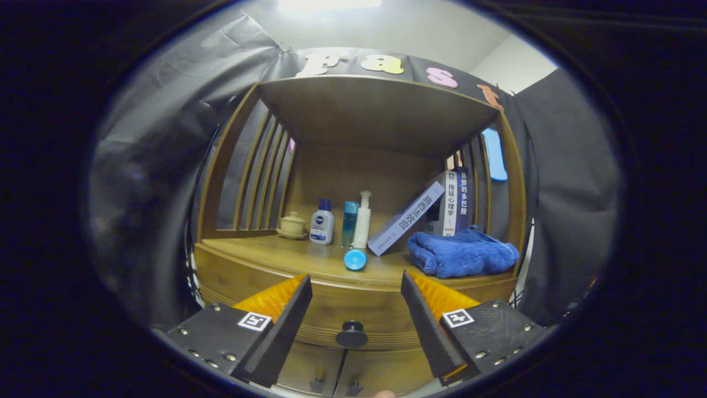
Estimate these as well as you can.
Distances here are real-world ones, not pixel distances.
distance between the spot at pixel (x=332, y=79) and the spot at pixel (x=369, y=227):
44.5 centimetres.
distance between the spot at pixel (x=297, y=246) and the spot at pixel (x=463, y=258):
32.9 centimetres.
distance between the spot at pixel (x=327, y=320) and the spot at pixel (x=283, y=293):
12.9 centimetres.
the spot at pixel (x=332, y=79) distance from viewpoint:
26.1 centimetres.
